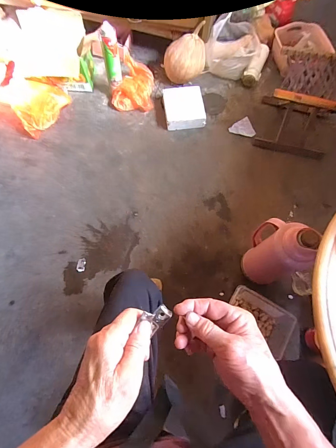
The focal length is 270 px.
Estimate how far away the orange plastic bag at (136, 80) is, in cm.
121.8
